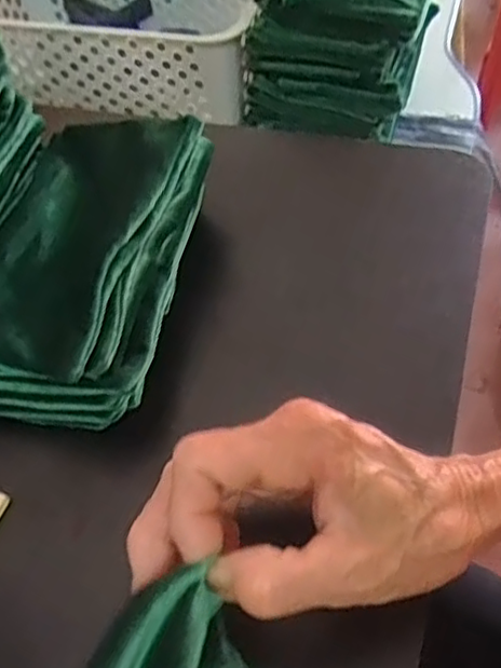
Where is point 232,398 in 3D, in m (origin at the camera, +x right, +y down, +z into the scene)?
(-0.009, 0.035, 0.380)

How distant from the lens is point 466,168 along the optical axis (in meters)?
0.454

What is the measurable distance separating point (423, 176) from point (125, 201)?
0.619ft

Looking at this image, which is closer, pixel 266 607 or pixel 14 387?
pixel 266 607

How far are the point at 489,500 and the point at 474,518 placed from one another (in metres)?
0.011

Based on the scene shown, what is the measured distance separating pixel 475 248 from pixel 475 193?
0.041 m

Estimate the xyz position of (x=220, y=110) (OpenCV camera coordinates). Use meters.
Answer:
(-0.022, -0.179, 0.611)

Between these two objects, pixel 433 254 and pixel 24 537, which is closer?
pixel 24 537

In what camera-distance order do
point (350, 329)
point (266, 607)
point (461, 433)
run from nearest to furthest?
point (266, 607) < point (350, 329) < point (461, 433)

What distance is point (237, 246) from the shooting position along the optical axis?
0.444 metres

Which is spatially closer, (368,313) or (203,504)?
(203,504)

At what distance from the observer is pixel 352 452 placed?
239mm

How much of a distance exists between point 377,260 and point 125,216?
14.7 cm

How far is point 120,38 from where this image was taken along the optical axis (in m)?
0.586

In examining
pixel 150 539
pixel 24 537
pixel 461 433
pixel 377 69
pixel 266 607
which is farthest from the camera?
pixel 461 433

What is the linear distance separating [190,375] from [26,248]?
0.351ft

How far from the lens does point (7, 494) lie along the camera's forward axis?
1.096 feet

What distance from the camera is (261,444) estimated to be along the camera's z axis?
0.783ft

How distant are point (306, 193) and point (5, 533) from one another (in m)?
0.263

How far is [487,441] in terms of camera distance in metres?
1.190

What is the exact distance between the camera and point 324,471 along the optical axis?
0.236m

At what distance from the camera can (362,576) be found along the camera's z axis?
0.747ft

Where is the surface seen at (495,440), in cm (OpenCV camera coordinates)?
(42.1, 18.4, 118.1)
